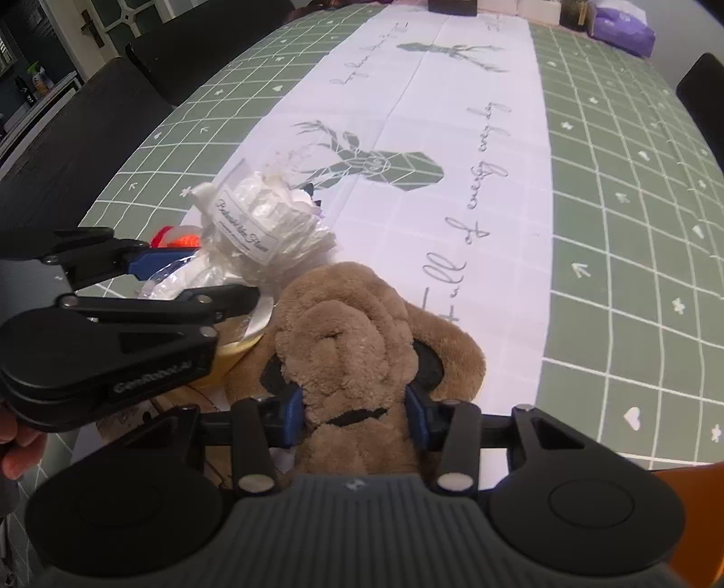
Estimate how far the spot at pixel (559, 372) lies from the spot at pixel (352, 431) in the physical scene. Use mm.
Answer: It comes to 132 mm.
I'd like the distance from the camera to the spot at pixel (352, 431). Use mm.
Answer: Maybe 121 mm.
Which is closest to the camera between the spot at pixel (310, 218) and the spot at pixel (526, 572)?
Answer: Looks like the spot at pixel (526, 572).
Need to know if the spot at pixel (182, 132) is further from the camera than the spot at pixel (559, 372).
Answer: yes
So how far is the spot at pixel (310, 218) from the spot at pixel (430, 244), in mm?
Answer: ~95 mm
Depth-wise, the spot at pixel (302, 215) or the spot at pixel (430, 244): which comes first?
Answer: The spot at pixel (302, 215) is closest.
